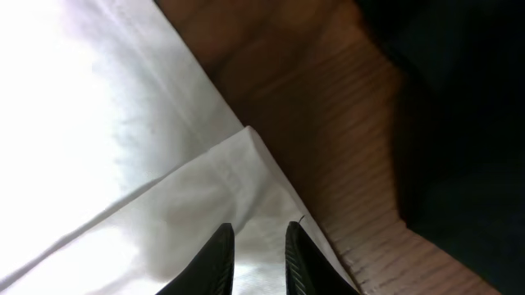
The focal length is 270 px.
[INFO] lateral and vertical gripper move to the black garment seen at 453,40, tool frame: right: 0.065 metres, up: 0.067 metres
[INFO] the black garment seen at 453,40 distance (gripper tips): 0.096 metres
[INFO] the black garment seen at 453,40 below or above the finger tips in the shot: above
